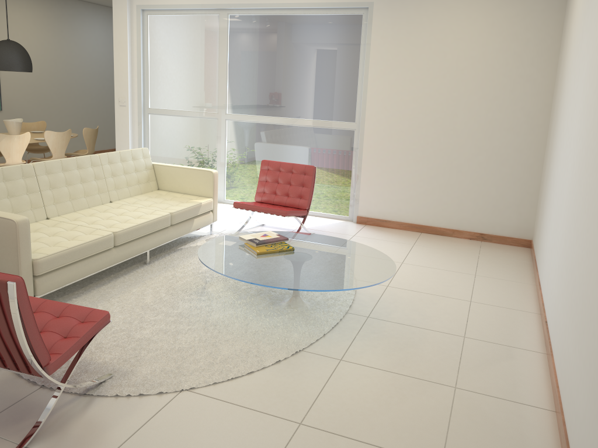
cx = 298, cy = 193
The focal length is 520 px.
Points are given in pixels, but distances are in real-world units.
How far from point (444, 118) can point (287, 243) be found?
9.43ft

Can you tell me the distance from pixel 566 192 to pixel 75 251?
11.7 feet

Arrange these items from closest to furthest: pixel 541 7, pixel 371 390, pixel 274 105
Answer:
1. pixel 371 390
2. pixel 541 7
3. pixel 274 105

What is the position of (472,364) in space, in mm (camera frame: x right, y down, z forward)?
(1103, 1090, 3283)

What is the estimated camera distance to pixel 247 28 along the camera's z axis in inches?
268

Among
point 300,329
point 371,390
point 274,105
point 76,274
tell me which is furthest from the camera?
point 274,105

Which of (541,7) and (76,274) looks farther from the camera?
(541,7)

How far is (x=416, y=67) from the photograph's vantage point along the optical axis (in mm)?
6052

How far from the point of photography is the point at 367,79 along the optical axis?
6.29 metres

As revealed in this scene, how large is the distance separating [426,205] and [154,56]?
4.34m

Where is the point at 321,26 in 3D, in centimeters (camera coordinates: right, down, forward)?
(28, -209, 645)

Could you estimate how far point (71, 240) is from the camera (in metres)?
4.02

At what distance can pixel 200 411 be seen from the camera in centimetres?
268

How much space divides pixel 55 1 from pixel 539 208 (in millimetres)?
9267

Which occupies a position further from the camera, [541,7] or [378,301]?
[541,7]

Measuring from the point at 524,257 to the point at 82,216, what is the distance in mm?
4486

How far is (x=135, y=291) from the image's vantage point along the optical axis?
414 cm

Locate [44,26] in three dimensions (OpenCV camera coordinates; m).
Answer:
(-4.78, -3.14, 9.72)

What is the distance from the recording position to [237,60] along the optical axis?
22.8 feet

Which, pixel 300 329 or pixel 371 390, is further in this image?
pixel 300 329

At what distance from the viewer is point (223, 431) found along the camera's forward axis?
8.32 ft

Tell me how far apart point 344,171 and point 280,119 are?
109 cm

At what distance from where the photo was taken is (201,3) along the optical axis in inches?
273
